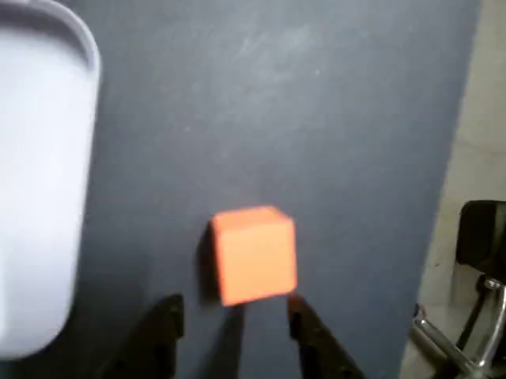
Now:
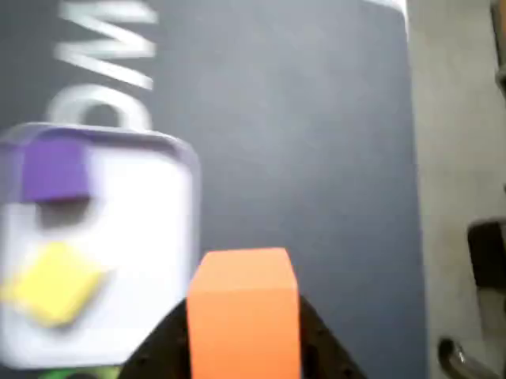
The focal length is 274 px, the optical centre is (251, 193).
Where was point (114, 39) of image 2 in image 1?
out of view
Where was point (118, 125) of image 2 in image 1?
out of view
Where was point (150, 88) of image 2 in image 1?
out of view
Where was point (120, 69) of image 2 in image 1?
out of view
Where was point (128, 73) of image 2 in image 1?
out of view
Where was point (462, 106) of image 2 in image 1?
out of view
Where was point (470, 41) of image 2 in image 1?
out of view
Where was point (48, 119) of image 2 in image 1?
out of view
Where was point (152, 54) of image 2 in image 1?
out of view
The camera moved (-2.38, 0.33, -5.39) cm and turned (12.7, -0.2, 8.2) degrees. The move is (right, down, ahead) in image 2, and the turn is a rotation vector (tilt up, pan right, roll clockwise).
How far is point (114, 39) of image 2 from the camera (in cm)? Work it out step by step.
Same point in image 1: out of view, so can't triangulate
Depth ≈ 13.1 cm
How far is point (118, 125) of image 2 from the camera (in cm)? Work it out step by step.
Same point in image 1: out of view, so can't triangulate
Depth ≈ 12.9 cm
